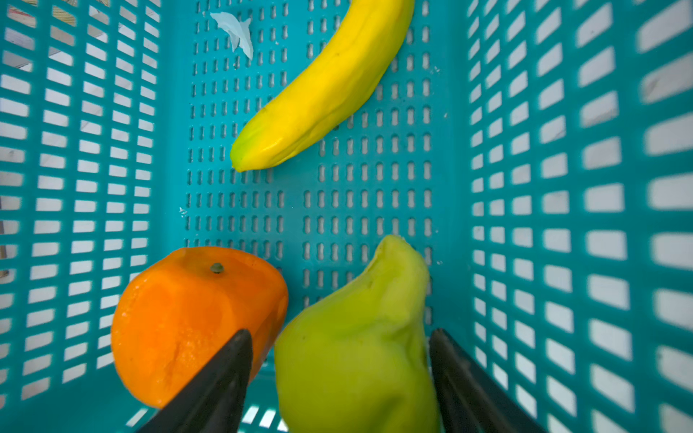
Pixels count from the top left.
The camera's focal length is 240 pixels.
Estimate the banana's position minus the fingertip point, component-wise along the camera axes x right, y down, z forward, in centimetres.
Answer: (-0.7, -10.4, 3.0)
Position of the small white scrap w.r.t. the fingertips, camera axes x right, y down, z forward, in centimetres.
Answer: (-6.7, -16.1, 7.0)
